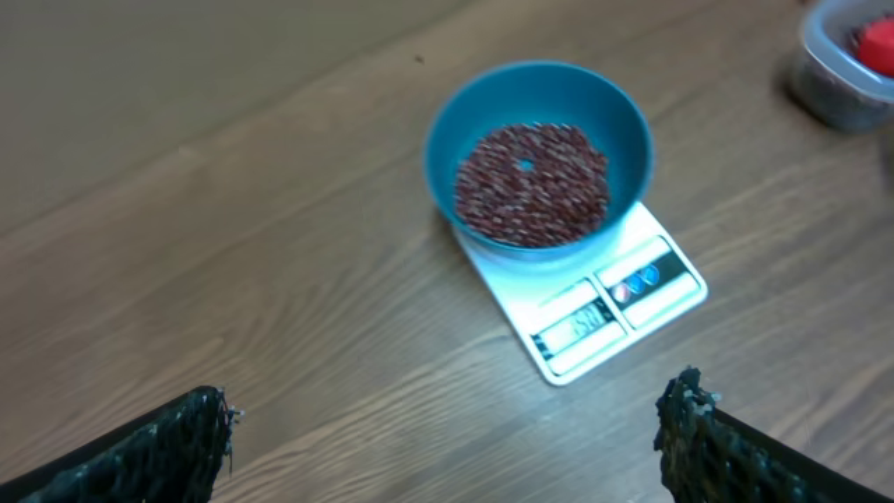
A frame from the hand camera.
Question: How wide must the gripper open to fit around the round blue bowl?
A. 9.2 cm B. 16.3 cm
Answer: B

